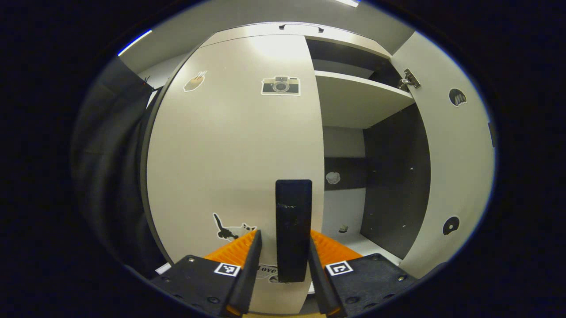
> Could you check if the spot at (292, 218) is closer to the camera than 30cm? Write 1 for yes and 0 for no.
1
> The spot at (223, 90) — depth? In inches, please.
I'd say 6.4in.
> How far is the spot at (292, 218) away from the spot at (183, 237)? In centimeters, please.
I get 17.9cm.
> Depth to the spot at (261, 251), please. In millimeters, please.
About 144mm from the camera.
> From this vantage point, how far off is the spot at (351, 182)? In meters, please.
The spot at (351, 182) sits about 0.428m away.
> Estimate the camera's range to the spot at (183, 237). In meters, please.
Its depth is about 0.144m.
